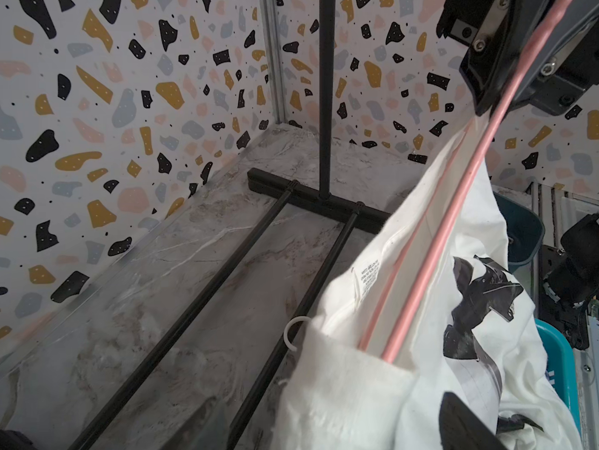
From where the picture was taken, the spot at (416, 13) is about 614 mm away.
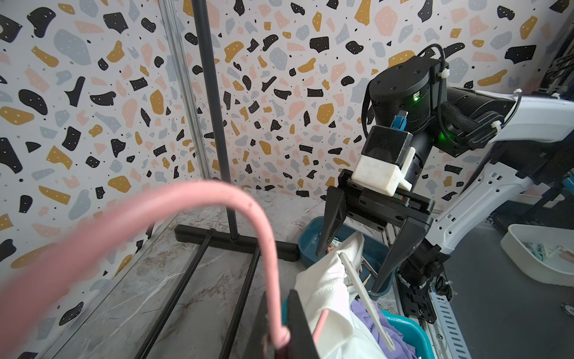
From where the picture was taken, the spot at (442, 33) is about 519 mm away.
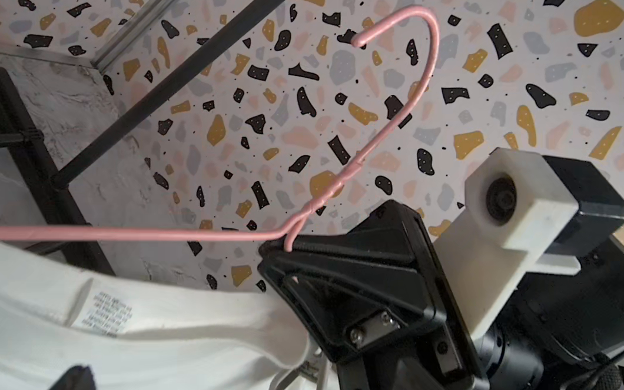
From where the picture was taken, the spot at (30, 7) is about 584 mm away.
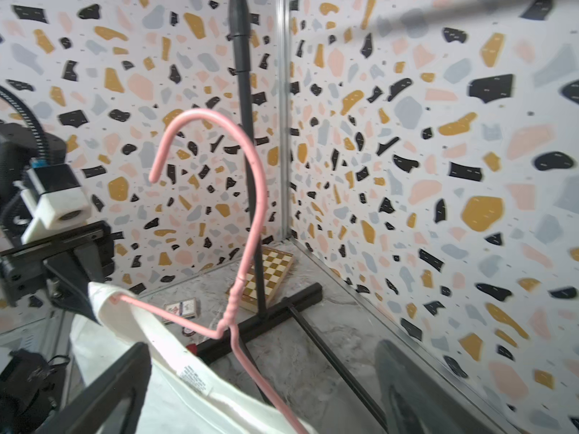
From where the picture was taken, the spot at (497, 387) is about 511 mm away.
